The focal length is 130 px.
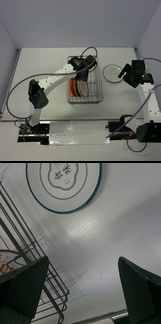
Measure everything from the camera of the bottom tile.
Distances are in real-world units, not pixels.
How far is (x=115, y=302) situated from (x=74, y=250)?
0.592 ft

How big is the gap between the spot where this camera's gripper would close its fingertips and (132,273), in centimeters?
6.3

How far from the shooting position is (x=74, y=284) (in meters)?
0.378

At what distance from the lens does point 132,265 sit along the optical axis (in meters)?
0.109

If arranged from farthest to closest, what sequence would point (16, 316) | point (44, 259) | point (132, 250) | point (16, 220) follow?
1. point (16, 220)
2. point (132, 250)
3. point (44, 259)
4. point (16, 316)

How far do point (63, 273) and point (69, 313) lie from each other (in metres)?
0.138

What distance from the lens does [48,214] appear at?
0.347 meters

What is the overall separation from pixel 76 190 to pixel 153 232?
20.1 centimetres

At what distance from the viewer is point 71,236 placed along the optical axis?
0.343 meters

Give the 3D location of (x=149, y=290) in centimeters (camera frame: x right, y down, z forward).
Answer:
(3.9, 2.7, 7.2)

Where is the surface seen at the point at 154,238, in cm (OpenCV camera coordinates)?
(16.5, -1.1, 28.3)

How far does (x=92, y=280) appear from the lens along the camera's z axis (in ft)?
1.175

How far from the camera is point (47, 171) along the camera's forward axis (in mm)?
316

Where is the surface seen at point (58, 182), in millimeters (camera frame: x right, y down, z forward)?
(-52, -146, 316)

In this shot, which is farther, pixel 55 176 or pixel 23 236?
pixel 23 236

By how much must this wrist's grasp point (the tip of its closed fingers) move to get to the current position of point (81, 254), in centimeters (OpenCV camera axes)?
(0.0, 1.1, 19.9)

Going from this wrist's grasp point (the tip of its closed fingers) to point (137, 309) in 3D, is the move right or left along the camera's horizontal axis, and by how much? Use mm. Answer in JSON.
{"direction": "right", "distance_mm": 37}

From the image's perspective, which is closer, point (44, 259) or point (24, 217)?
point (44, 259)

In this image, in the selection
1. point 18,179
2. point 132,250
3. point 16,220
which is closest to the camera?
point 132,250

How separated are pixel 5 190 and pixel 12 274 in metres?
0.357

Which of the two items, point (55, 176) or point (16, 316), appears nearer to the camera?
point (16, 316)

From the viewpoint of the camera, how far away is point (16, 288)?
87mm

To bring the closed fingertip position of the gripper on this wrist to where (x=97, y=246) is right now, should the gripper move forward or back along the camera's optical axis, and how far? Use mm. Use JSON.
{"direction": "forward", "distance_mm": 179}

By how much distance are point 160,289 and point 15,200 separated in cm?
39.9

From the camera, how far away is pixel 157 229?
276mm

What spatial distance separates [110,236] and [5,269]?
0.941 ft

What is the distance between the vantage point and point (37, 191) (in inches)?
13.03
